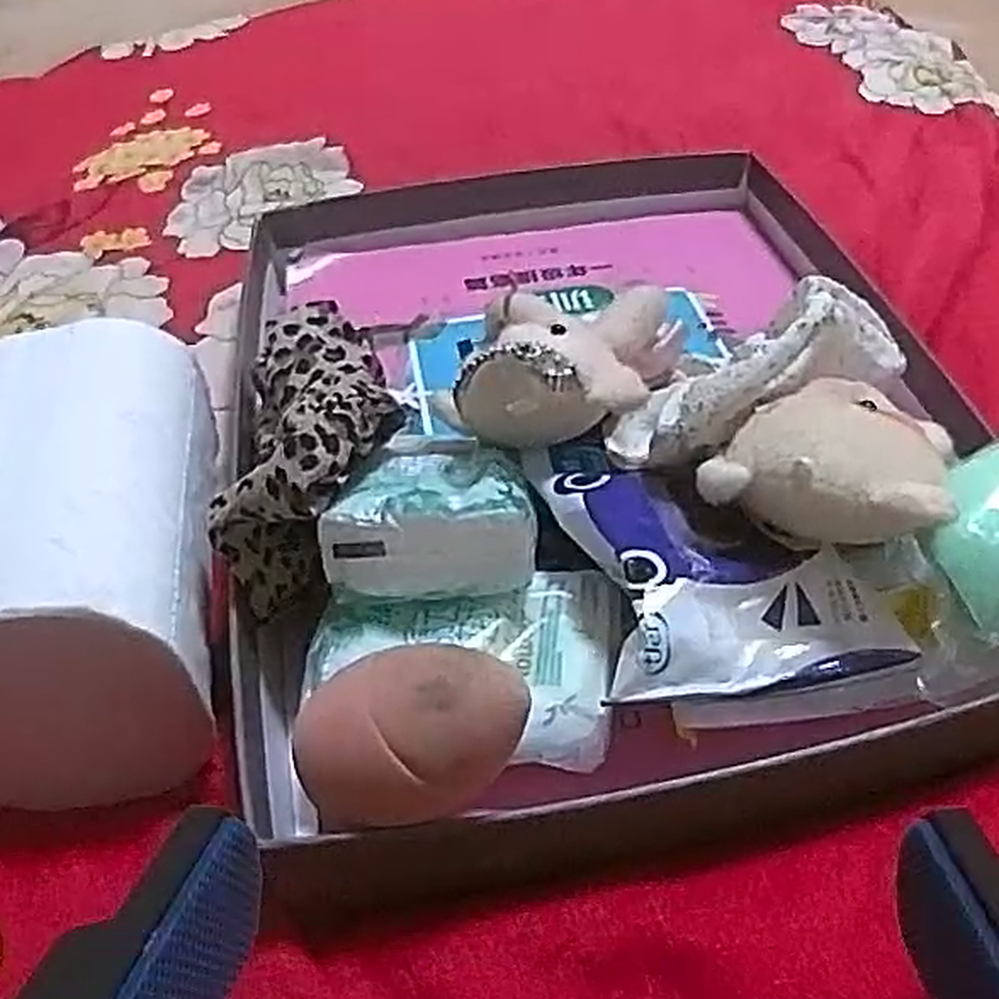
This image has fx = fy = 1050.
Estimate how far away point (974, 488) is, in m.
0.25
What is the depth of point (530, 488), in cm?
28.8
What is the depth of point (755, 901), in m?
0.23
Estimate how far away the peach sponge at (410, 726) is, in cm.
21.8
